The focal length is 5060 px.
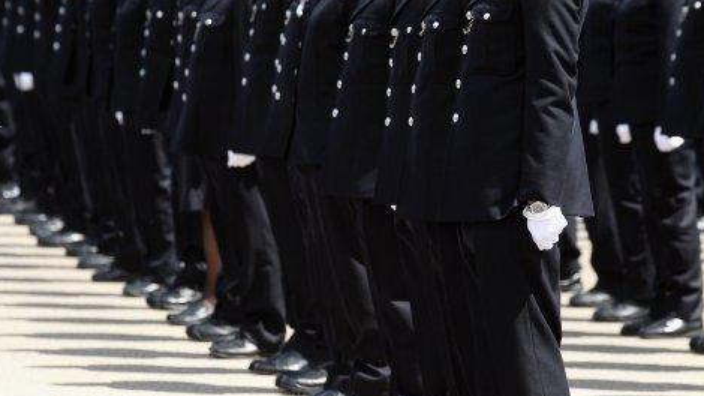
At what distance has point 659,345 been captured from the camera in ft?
76.8

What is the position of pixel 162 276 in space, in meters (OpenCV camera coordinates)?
(-1.00, 0.41, 26.68)

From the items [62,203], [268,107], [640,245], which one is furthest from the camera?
[62,203]

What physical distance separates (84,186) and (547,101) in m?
15.6

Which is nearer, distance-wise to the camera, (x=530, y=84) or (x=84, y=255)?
(x=530, y=84)

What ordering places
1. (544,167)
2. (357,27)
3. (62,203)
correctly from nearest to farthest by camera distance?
(544,167) < (357,27) < (62,203)

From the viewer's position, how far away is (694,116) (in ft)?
73.6

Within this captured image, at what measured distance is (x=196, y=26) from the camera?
22.8 meters

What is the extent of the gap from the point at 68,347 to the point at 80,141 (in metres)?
6.59

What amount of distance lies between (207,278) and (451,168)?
10.5 m

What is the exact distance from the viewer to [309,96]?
1867 cm

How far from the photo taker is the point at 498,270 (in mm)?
14336

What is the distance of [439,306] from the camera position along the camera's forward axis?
50.9 ft

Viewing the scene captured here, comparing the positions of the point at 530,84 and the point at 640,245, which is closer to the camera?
the point at 530,84

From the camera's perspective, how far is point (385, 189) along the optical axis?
15.6 meters

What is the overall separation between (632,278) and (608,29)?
125cm

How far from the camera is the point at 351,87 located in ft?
56.5

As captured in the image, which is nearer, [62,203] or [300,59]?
[300,59]

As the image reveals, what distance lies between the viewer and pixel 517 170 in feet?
46.8

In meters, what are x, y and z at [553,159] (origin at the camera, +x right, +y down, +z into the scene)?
(0.56, -0.11, 14.11)

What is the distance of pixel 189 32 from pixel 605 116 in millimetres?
2605

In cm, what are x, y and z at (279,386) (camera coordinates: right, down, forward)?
(-29, 76, 2035)

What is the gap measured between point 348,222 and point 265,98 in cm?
264
